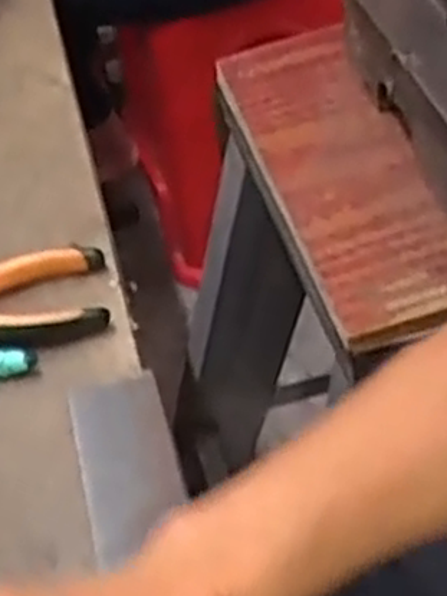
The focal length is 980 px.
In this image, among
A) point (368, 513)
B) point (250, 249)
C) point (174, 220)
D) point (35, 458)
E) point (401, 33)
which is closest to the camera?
point (368, 513)

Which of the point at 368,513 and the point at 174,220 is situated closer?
the point at 368,513

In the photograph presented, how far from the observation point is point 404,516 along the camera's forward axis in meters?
0.393

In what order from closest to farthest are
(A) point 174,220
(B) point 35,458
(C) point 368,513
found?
(C) point 368,513, (B) point 35,458, (A) point 174,220

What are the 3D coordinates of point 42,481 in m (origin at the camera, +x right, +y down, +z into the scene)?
(-0.094, 0.095, 0.518)

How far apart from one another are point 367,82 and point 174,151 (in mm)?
745

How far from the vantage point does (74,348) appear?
0.567 metres

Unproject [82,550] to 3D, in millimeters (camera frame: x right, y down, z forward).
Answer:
(-69, 122, 491)

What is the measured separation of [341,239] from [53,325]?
0.197 m

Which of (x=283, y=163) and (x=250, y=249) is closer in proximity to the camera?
(x=283, y=163)

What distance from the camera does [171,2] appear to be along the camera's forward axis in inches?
47.72

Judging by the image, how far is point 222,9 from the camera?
3.960 ft

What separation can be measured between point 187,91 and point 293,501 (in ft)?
3.477

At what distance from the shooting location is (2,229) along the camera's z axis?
648 mm

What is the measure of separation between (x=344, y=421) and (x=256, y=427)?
80.6cm

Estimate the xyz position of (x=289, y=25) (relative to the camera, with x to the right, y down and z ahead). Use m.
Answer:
(0.087, -0.356, 1.264)

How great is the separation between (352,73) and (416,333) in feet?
0.791

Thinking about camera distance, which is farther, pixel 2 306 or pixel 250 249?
pixel 250 249

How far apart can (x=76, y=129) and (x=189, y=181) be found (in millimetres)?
767

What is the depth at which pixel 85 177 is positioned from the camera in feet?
2.167

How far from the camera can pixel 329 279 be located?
0.623 m

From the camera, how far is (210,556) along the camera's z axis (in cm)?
36.5

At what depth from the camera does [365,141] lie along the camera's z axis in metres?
0.711
